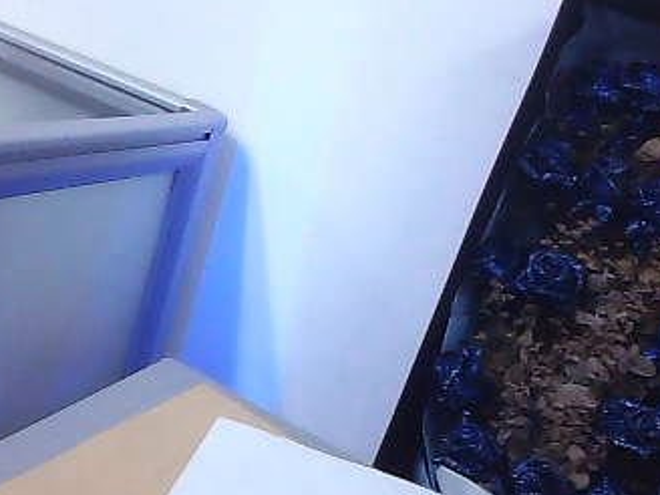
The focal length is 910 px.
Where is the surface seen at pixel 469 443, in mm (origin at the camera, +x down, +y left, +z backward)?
(149, -107, -701)

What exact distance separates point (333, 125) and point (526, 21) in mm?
205

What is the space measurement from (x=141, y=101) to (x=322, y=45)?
0.19 m

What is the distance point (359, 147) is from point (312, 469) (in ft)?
1.30

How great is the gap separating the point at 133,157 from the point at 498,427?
367mm

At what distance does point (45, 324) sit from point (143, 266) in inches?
5.04

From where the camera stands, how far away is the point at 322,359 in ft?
3.02

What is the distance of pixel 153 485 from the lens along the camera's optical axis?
478 millimetres

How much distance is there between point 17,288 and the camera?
0.71m

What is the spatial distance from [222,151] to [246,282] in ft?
0.45

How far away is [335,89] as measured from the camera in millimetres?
863

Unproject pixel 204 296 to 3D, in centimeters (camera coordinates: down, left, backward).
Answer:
(5.2, 13.3, -96.9)

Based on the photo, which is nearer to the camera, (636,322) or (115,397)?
(115,397)

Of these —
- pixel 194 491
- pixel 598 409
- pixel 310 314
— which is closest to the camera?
pixel 194 491

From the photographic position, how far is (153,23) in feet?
3.06

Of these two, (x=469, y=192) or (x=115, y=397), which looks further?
(x=469, y=192)

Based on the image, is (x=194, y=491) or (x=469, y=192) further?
(x=469, y=192)

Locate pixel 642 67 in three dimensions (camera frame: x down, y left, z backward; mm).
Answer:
(-140, -243, -703)

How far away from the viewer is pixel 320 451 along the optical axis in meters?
0.56

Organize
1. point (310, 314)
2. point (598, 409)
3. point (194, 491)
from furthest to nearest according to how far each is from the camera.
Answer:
point (310, 314)
point (598, 409)
point (194, 491)

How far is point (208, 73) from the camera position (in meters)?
0.92

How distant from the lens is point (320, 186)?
0.89 m

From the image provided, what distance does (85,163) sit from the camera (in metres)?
0.71
